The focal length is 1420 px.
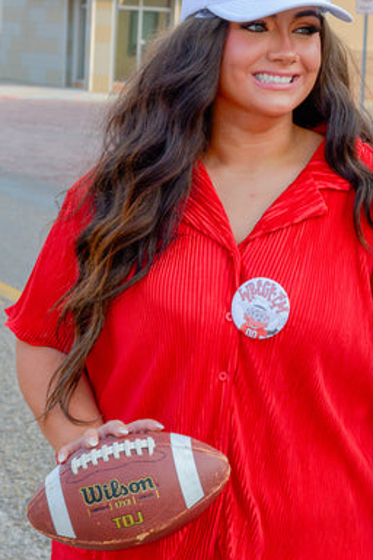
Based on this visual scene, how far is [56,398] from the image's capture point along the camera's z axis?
95.9 inches

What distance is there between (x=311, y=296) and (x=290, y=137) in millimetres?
365

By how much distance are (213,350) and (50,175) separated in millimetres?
15797

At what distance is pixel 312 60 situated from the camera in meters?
2.34

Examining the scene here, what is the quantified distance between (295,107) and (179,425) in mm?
567

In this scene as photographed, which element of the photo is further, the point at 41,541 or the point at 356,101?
the point at 41,541

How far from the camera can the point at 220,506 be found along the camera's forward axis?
221 centimetres

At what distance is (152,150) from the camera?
235 centimetres

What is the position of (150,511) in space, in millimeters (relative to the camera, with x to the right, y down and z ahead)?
(-55, 354, 2168)

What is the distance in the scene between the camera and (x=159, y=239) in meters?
2.26

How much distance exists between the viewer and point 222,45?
2.32m

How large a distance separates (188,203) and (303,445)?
0.43m

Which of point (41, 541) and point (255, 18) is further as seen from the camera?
point (41, 541)

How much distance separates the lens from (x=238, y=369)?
7.16ft

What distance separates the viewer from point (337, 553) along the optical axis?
2.17 metres

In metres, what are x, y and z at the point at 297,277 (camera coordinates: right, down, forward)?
(0.17, 0.00, 2.18)

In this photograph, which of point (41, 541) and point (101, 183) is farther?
point (41, 541)

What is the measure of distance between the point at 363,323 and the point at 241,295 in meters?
0.20

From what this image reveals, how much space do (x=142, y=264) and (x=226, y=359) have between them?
0.21 meters

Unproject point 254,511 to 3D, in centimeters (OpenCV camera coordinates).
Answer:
(10, 36, 219)

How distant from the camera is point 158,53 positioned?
2397mm
